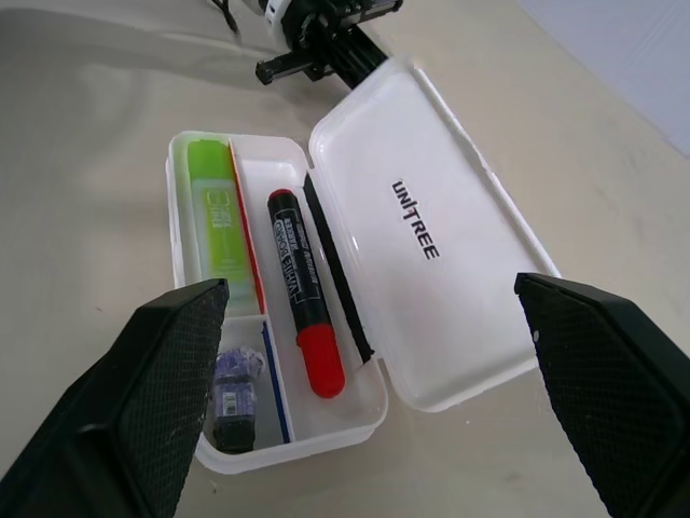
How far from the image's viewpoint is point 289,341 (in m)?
0.22

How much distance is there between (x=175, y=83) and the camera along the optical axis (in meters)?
0.32

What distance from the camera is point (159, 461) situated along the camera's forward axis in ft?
0.21

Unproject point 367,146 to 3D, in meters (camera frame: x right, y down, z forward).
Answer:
(0.017, -0.069, 0.260)

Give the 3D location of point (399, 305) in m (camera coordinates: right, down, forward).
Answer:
(0.031, 0.024, 0.216)

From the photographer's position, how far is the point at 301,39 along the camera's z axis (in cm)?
29.7

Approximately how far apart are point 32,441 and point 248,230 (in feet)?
0.59

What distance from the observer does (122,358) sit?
0.06 meters

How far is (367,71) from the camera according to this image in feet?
0.96

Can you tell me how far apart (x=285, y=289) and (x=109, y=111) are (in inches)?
6.74

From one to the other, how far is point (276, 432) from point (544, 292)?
13.7 cm

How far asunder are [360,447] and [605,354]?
0.14m

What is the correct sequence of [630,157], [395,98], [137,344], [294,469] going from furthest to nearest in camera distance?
1. [630,157]
2. [395,98]
3. [294,469]
4. [137,344]

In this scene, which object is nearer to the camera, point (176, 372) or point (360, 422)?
point (176, 372)

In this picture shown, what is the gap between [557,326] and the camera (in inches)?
3.34

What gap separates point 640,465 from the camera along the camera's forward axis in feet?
0.20

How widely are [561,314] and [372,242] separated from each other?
16.2cm

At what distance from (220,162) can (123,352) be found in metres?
0.21

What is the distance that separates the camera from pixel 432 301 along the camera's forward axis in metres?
0.20

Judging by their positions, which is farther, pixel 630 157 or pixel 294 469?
pixel 630 157

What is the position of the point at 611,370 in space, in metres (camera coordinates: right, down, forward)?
(0.044, 0.018, 0.068)

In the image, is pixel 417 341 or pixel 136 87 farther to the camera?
pixel 136 87

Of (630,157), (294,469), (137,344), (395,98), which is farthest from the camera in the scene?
(630,157)
